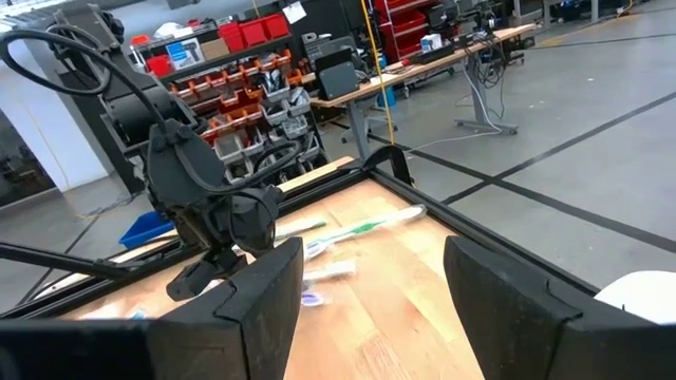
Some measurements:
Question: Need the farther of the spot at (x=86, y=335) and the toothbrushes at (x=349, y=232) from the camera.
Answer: toothbrushes at (x=349, y=232)

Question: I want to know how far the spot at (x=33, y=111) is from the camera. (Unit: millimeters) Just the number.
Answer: 4242

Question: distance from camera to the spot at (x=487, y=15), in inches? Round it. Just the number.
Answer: 98

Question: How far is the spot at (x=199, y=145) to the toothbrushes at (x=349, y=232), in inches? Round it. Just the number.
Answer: 11

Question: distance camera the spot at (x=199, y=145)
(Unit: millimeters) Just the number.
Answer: 321

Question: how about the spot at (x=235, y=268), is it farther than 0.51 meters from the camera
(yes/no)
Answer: no

